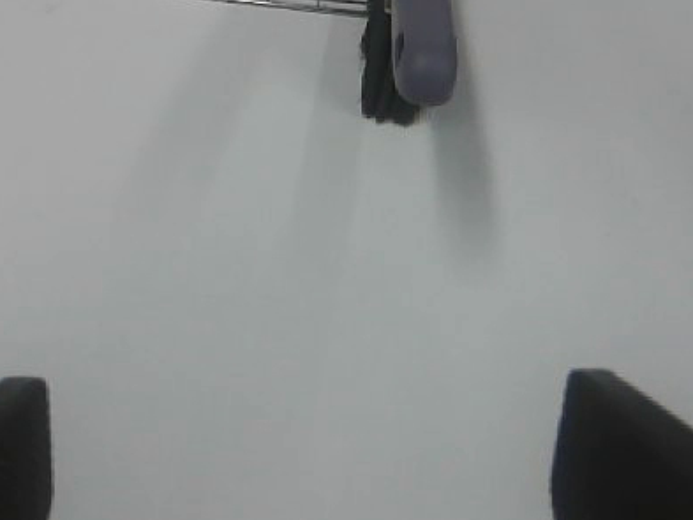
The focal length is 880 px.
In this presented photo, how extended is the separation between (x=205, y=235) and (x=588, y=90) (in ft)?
0.929

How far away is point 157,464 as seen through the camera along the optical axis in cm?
39.2

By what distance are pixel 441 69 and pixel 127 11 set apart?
0.311 m

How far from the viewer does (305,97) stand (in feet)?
1.876

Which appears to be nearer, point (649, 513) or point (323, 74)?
point (649, 513)

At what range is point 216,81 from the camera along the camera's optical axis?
57.5 centimetres

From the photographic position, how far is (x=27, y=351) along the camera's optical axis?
425 millimetres

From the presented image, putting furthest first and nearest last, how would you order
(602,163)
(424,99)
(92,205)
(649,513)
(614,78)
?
(614,78) > (602,163) > (92,205) > (424,99) > (649,513)

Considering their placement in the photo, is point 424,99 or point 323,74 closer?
point 424,99

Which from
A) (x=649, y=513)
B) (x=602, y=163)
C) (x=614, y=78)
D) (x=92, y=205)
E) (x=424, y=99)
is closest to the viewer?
(x=649, y=513)

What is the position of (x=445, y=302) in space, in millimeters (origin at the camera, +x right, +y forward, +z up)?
(51, 467, -22)

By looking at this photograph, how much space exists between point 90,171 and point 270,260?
4.94 inches

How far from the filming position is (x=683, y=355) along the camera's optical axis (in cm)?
45.6

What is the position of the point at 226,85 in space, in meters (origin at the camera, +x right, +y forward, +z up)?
(-0.079, 0.574, 0.115)

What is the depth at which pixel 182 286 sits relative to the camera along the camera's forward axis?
0.459 m

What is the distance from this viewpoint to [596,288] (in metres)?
0.481

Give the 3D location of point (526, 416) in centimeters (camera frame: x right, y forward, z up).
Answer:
(8.4, 42.5, -7.3)

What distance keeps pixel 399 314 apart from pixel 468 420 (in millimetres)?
67

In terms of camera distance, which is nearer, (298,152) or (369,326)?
(369,326)

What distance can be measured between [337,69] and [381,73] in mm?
40

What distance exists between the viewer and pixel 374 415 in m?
0.419

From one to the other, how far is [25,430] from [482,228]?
416mm

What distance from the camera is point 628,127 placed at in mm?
574
